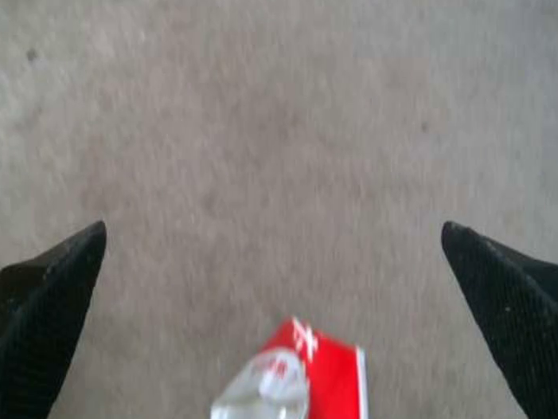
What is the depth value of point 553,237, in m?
I'd estimate 0.368 m.
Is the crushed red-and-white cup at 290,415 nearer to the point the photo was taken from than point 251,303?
yep
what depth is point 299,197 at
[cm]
The camera is 35.4 cm from point 299,197.
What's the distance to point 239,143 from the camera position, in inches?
It's about 14.8 in away.
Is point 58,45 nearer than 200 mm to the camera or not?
nope
